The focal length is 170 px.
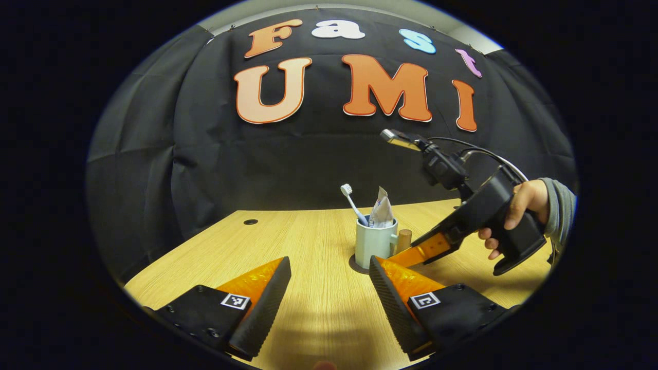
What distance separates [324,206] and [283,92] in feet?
1.71

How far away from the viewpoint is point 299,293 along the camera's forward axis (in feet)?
0.75

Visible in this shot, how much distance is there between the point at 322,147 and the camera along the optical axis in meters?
0.56

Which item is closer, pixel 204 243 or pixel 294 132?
pixel 204 243

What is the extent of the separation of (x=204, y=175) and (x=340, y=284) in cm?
63.6

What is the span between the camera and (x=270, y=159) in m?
0.56

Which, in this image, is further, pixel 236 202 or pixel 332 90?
pixel 236 202

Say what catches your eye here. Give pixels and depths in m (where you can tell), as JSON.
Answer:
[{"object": "toothbrush", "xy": [353, 204]}, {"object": "wooden desk", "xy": [308, 241], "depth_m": 0.417}]

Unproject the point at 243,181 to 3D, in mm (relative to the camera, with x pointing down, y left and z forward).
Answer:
(-33, 343, 586)

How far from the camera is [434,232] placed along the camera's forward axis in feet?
0.61

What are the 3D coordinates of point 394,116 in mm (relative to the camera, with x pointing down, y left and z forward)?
(-310, -243, 534)

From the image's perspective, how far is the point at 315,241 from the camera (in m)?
0.42

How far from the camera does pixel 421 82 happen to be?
18.92 inches

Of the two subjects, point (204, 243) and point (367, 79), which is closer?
point (204, 243)

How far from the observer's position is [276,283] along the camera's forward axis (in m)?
0.10

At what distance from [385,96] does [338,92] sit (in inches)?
6.97

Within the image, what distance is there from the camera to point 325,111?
20.28 inches

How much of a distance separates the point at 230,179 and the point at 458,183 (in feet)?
2.31
